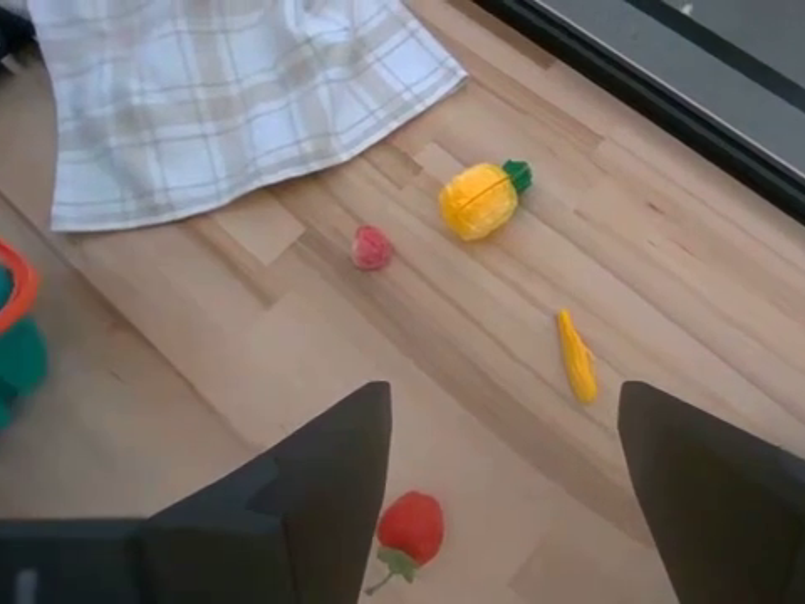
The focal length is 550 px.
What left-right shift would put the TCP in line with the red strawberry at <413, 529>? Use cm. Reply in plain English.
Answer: The left/right displacement of the red strawberry at <413, 529> relative to the tool tip is 4 cm left.
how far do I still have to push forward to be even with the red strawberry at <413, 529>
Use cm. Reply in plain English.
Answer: Ignoring sideways offset, the red strawberry at <413, 529> is ahead of the fingertips along the approach axis by 15 cm.
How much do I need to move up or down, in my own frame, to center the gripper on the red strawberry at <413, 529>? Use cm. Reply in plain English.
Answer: Relative to where the jaws point in the wrist view, the red strawberry at <413, 529> is 18 cm down.
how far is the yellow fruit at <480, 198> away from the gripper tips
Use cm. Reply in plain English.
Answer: Measured at the fingertips, my distance to the yellow fruit at <480, 198> is 28 cm.
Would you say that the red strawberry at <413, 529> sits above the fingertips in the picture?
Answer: No.
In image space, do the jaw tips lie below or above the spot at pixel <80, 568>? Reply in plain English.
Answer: The jaw tips appear above the spot at pixel <80, 568> in the image.
